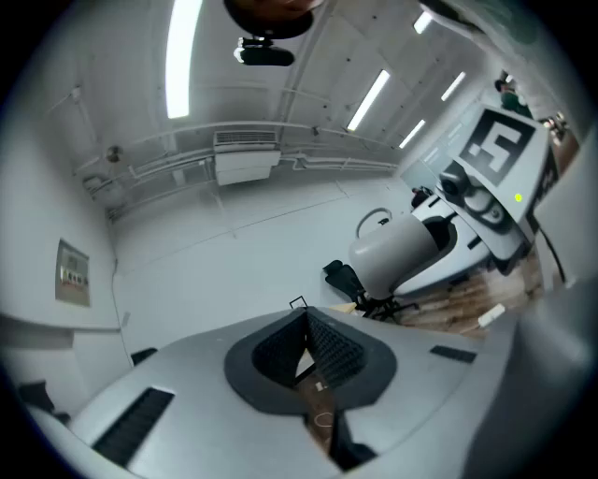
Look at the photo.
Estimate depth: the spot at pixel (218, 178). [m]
1.62 meters or so.
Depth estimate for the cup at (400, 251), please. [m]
0.14 meters, roughly.
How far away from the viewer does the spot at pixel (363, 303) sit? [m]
Depth: 1.47 meters.
